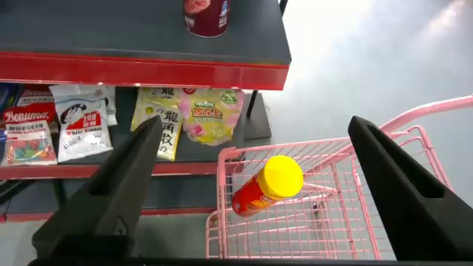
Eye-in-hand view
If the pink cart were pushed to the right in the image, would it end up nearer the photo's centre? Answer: no
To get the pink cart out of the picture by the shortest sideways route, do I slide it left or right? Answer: right
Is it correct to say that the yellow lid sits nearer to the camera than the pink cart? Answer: yes
